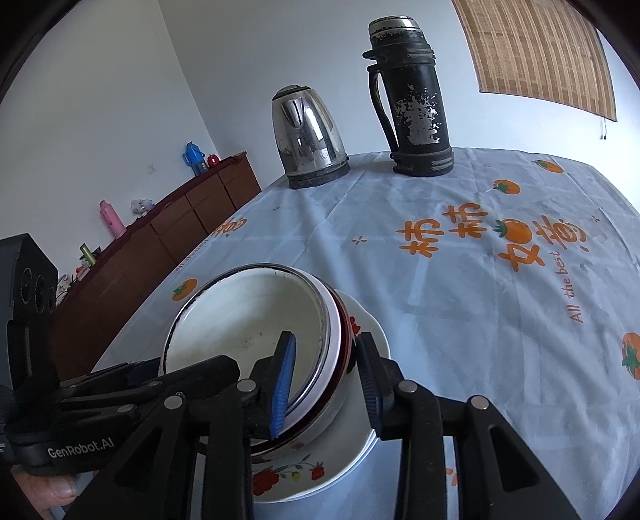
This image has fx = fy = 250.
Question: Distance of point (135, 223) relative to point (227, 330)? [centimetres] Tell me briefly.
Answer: About 208.4 centimetres apart.

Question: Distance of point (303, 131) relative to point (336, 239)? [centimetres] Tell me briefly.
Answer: About 31.2 centimetres apart.

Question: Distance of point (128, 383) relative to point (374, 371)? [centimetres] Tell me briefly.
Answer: About 16.3 centimetres apart.

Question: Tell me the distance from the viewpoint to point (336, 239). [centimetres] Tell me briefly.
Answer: 33.6 centimetres from the camera.

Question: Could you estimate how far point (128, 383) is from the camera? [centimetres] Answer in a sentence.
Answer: It's roughly 11.9 centimetres from the lens.

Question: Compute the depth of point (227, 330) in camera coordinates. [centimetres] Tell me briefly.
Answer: 17.0 centimetres.

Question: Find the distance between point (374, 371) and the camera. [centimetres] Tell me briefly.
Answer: Around 8.9 centimetres.

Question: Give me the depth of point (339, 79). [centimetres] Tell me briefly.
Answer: Looks like 134.6 centimetres.

